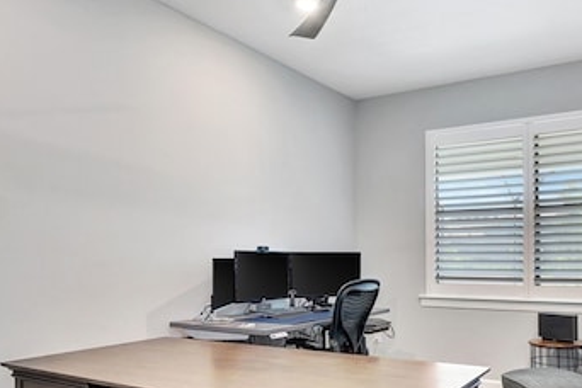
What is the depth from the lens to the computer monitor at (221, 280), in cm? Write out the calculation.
Opposite edges: (221, 257), (221, 307)
True size across the line of sight ≈ 36.6 cm
Size in the image = 307 − 257 = 50 px
Focal length ≈ 510 px
Depth = focal length × true size ÷ size in the image = 510 × 36.6 ÷ 50 = 373.3 cm
